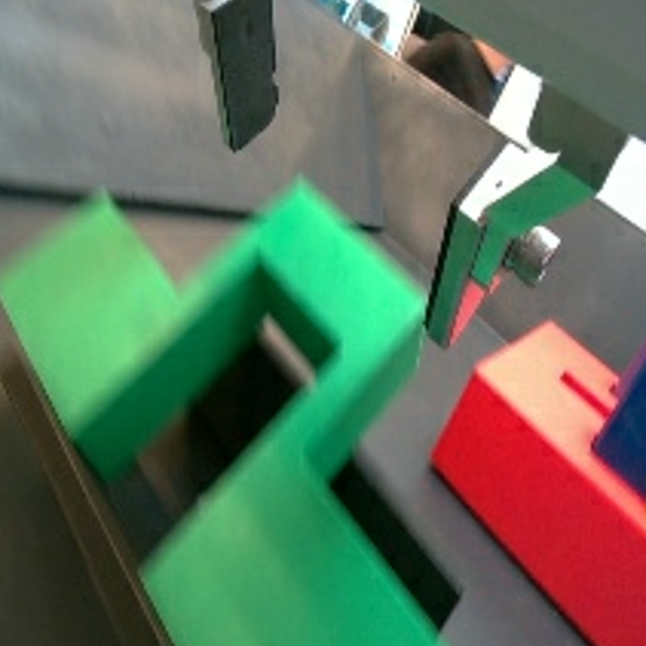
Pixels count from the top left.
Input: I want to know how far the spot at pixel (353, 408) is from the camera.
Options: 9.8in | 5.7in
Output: 5.7in
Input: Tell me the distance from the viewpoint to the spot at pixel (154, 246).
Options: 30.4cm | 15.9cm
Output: 30.4cm
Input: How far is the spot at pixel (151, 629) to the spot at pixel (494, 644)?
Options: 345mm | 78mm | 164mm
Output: 164mm
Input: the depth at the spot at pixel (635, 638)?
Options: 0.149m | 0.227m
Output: 0.227m
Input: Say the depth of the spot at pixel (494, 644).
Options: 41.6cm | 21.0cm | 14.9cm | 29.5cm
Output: 21.0cm
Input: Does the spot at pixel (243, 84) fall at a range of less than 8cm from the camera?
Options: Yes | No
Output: No
